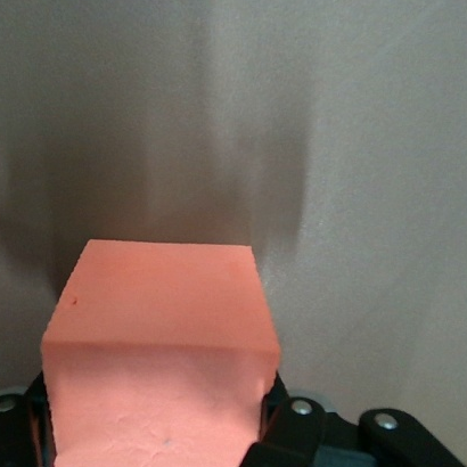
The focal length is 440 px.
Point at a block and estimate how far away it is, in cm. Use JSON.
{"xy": [161, 344], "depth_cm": 10.9}
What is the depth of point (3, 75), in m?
0.144
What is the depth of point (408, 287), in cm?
17.2
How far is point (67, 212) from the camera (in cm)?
16.1
